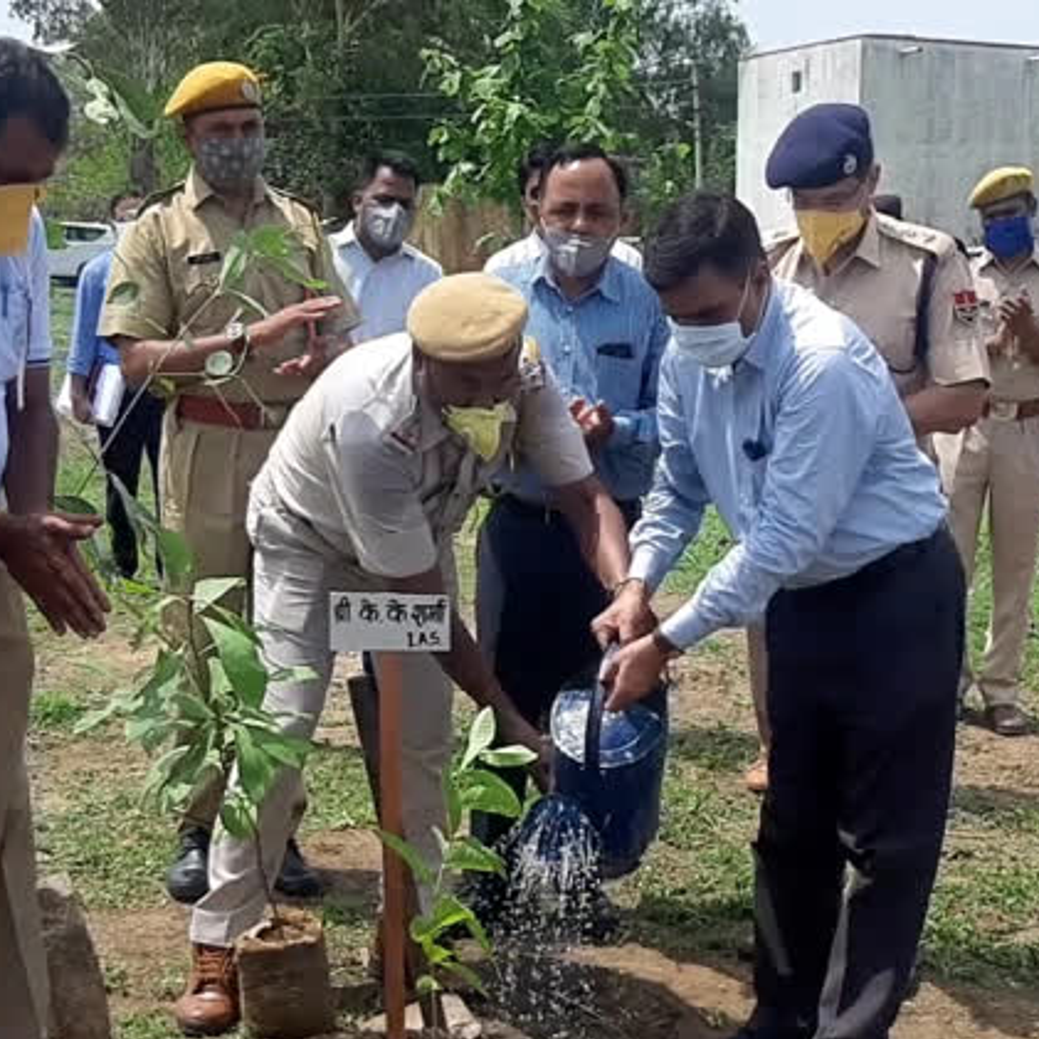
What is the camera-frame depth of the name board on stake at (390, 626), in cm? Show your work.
Opposite edges: (328, 622), (451, 622)
Real span across the view ≈ 25.1 cm
Span in the image = 451 - 328 = 123 px
Focal length ≈ 1780 px
Distance from the camera = focal length * real span / span in the image = 1780 * 25.1 / 123 = 363.2 cm
